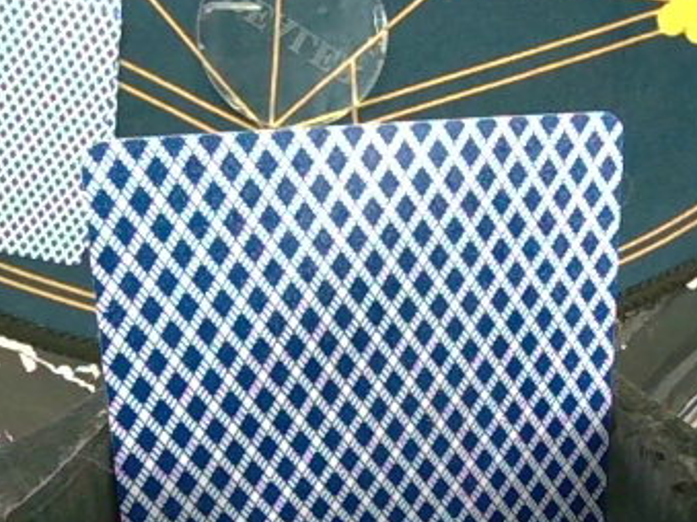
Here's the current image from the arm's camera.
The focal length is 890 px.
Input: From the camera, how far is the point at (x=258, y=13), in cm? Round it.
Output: Approximately 30 centimetres
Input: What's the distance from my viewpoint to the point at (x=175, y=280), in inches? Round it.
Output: Approximately 4 inches
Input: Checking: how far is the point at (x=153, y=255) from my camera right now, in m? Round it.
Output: Approximately 0.10 metres
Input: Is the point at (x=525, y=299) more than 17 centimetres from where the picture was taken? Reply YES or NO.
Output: NO
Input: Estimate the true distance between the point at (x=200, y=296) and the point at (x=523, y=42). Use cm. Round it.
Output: Approximately 24 centimetres
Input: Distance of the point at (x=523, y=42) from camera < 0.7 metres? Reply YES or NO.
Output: YES
